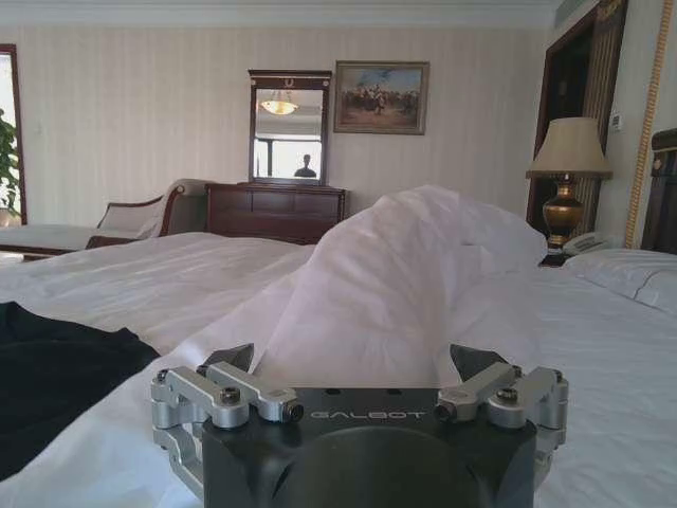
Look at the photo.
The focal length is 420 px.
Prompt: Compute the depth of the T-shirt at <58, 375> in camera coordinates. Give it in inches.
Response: 17.8 in.

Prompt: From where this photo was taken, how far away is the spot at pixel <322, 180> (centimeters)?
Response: 369.9 cm.

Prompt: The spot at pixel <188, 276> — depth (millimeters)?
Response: 1024 mm.

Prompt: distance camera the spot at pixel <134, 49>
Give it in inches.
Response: 147.8 in.

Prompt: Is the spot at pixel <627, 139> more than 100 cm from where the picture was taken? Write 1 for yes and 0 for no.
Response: 1

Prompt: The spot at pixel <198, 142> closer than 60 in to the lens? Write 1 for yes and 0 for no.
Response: 0

